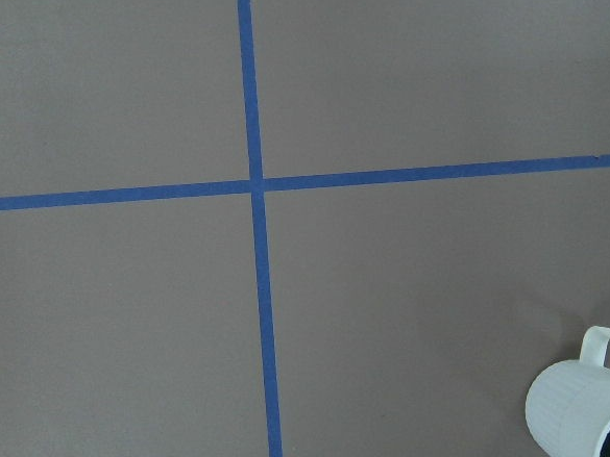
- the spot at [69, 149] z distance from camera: 14.7 inches
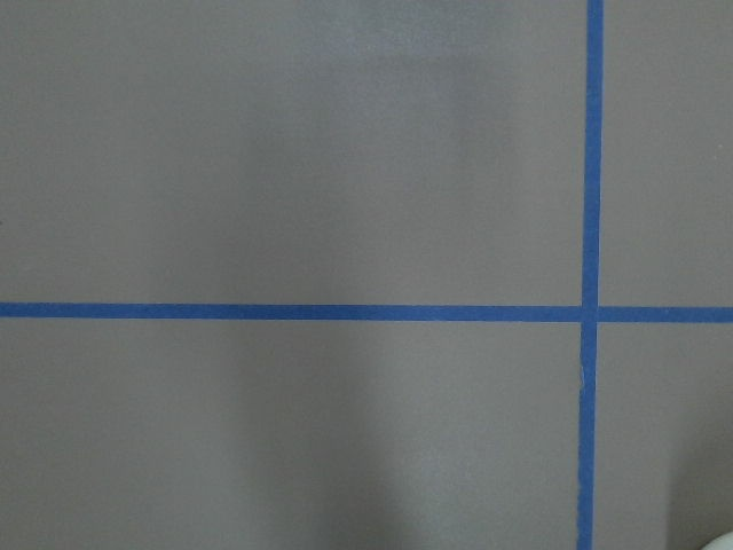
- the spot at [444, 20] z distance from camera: 13.0 inches
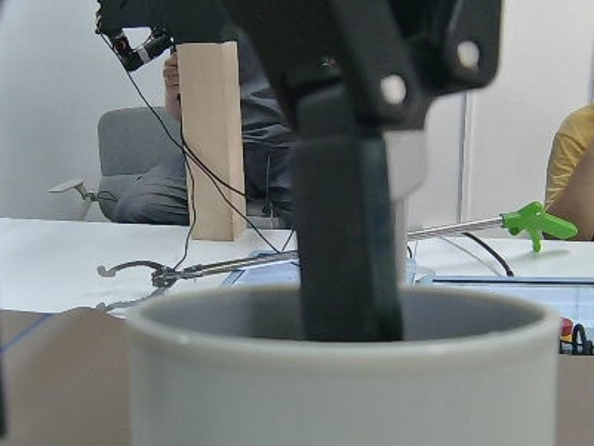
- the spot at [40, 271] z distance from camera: 49.5 inches
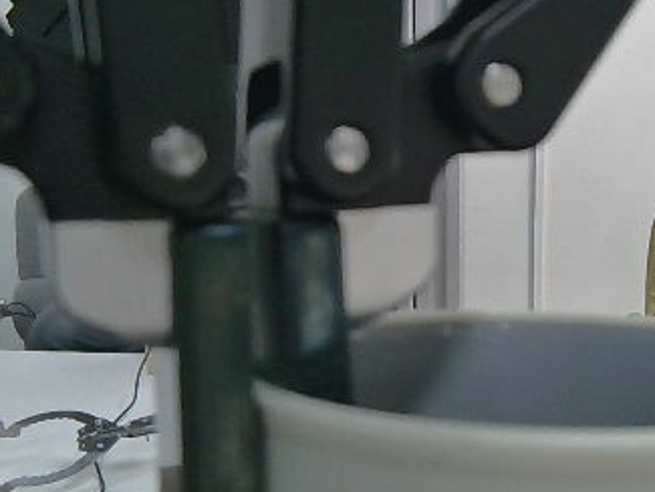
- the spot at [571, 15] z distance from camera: 4.6 inches
